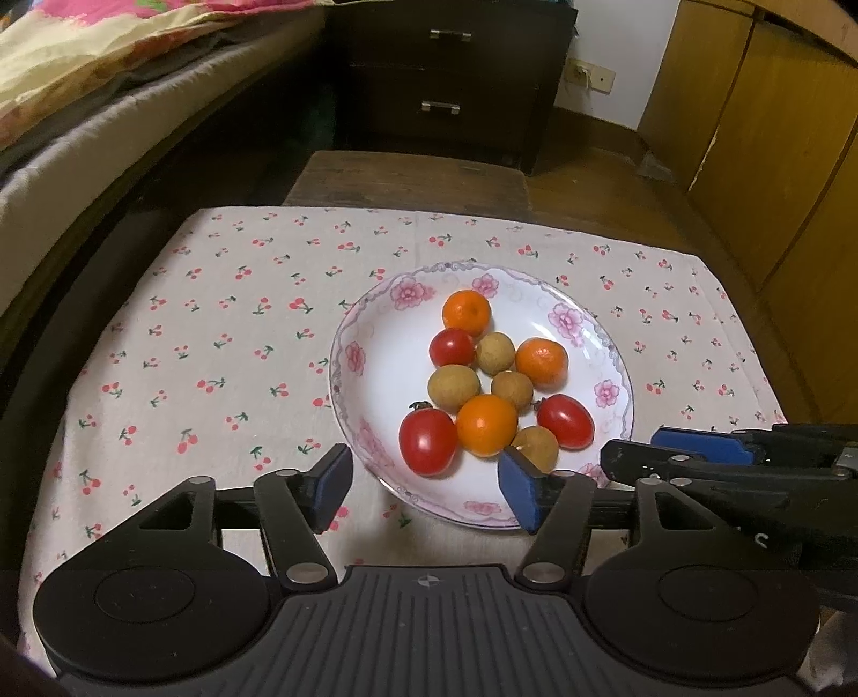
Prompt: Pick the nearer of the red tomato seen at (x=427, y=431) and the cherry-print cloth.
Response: the red tomato

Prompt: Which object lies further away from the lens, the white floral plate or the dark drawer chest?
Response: the dark drawer chest

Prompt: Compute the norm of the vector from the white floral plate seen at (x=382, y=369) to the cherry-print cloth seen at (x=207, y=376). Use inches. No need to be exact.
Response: roughly 5 in

